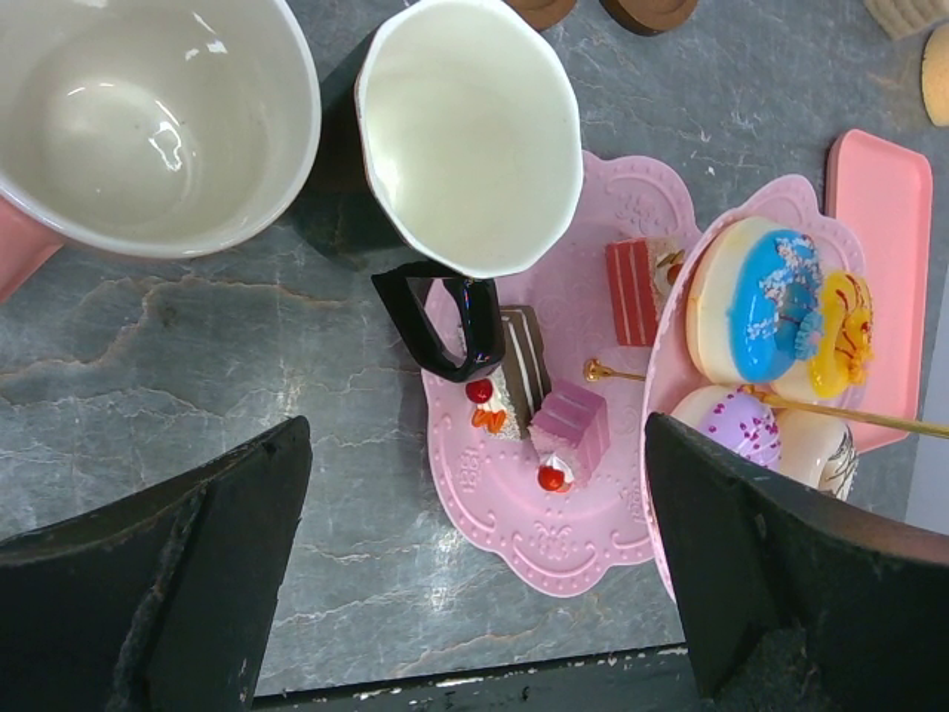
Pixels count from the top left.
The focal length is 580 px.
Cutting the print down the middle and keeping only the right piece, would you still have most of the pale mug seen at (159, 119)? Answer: no
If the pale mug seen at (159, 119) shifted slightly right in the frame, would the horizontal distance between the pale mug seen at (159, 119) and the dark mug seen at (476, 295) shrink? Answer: yes
